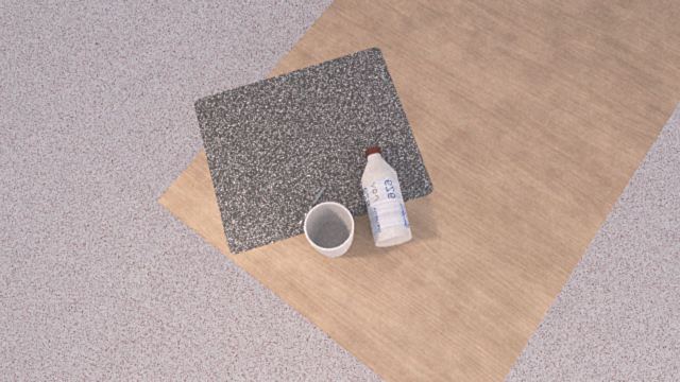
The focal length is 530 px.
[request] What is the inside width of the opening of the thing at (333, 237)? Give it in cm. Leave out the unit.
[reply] 7.9
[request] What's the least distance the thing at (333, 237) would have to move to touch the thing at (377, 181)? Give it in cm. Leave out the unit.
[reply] 3.5
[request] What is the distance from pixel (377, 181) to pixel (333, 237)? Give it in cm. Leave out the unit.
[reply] 13.5
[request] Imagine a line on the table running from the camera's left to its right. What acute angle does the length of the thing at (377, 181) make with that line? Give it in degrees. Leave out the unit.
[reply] 79
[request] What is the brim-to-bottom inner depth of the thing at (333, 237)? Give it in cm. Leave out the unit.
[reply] 9.5
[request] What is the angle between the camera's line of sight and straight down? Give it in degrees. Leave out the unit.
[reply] 19
